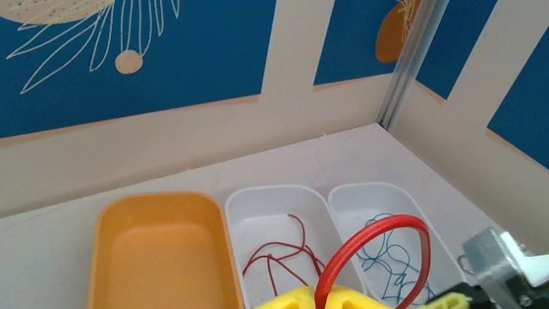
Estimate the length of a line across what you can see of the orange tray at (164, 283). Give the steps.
Real size ≈ 16.5 cm
Edges: (90, 285), (239, 285)
Size in the image = 239 - 90 = 149 px
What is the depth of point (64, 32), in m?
0.454
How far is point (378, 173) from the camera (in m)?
0.825
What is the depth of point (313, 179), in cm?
75.9
